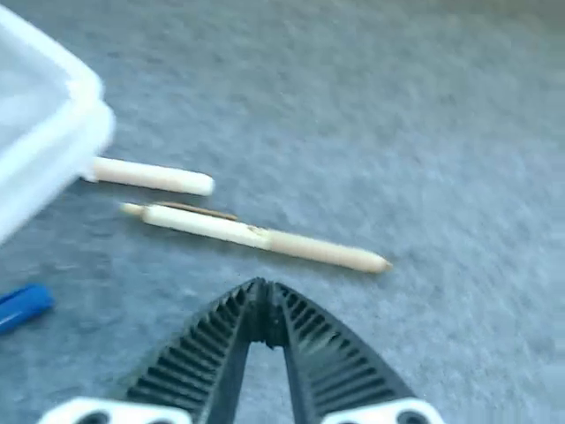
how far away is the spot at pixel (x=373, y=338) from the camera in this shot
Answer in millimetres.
about 202 mm
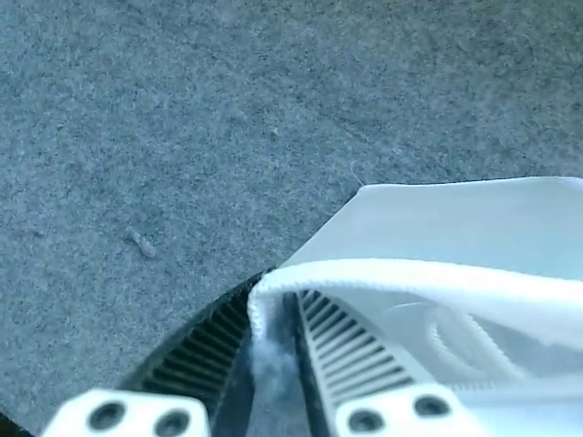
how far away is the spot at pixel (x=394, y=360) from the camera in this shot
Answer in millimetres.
about 87 mm
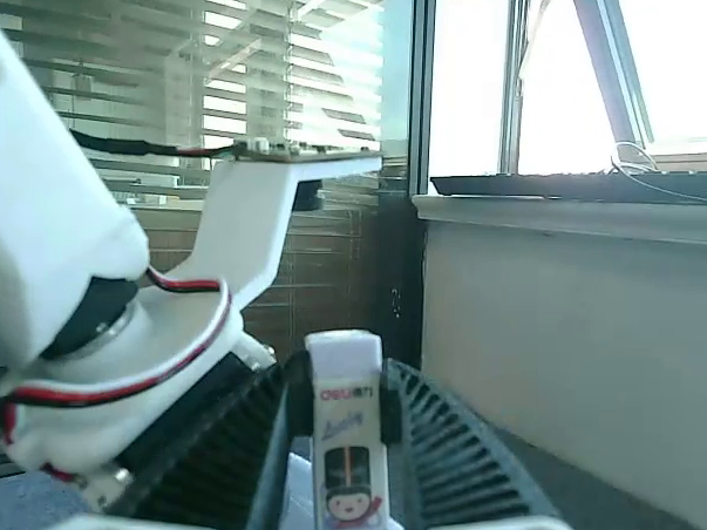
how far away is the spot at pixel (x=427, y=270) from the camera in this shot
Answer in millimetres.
about 695 mm
